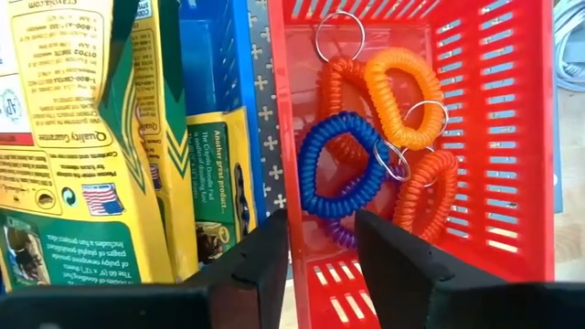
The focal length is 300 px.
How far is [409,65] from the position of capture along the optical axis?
168 mm

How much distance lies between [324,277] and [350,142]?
0.076 m

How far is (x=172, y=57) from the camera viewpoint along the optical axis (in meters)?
0.102

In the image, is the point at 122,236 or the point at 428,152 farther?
the point at 428,152

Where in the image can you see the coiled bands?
[366,137]

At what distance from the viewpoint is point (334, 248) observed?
0.565ft

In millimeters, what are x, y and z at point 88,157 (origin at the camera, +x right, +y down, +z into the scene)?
(-56, -3, 80)

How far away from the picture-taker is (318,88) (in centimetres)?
17.2

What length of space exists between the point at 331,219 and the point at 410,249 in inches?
3.62

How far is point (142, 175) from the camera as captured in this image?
0.089 metres

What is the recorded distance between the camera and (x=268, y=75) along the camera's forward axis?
150mm

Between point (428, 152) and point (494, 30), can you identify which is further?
point (428, 152)

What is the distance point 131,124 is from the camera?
9.0 centimetres

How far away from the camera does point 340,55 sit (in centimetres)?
17.3

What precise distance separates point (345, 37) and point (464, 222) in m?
0.133

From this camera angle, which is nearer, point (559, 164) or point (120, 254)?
point (120, 254)

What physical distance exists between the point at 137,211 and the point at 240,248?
0.034 m

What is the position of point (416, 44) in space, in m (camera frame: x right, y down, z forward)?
(0.076, -0.077, 0.183)
